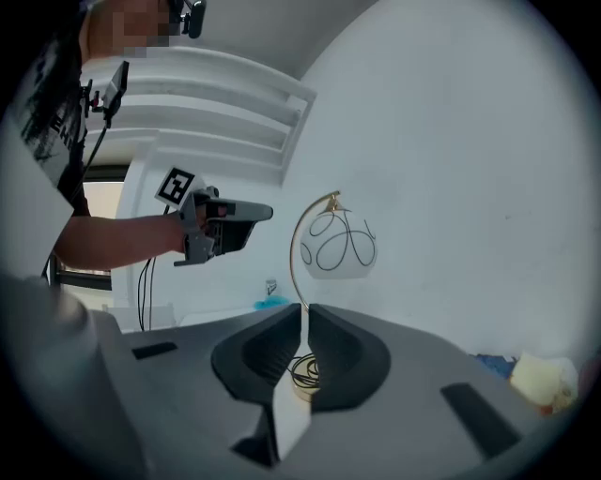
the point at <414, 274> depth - 0.292 meters
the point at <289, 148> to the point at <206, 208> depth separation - 0.634 meters
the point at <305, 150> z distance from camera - 0.701 meters
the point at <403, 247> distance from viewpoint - 0.322 meters
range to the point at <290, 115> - 0.801 meters
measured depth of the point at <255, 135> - 0.855 meters
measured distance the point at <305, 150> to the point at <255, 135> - 0.456 meters
